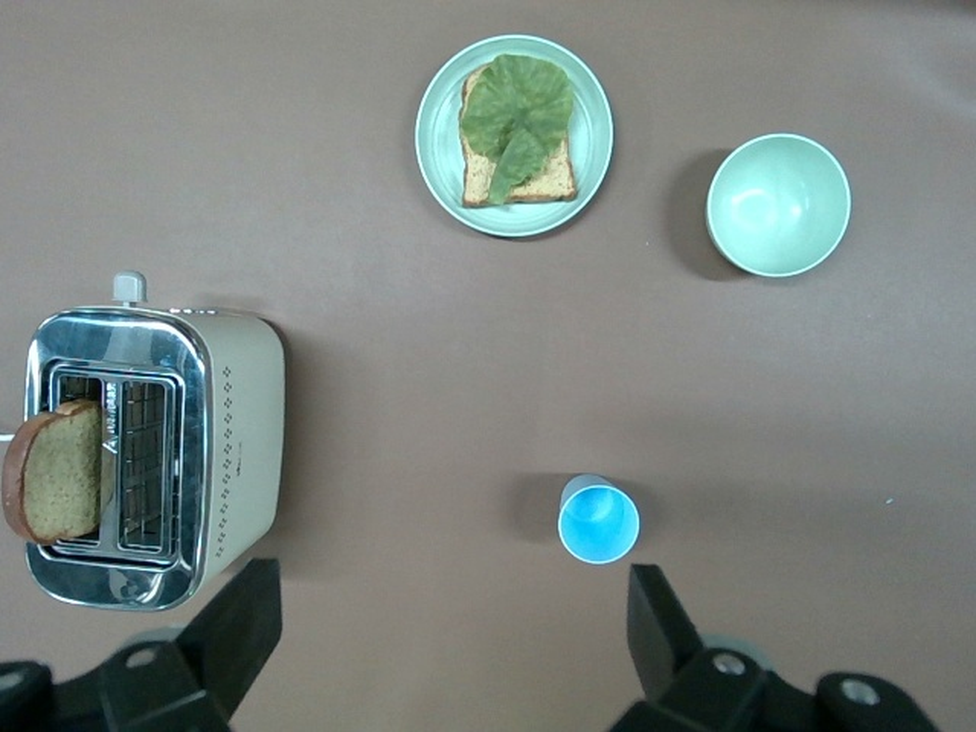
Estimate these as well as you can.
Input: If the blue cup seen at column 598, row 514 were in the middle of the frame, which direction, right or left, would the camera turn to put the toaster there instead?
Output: Left.
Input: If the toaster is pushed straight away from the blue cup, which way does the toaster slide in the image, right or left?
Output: Left.
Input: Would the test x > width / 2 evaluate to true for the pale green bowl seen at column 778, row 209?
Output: Yes.
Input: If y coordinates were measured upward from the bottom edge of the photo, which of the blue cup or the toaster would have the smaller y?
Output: The blue cup.
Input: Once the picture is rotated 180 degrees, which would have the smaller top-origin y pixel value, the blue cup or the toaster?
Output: The blue cup.
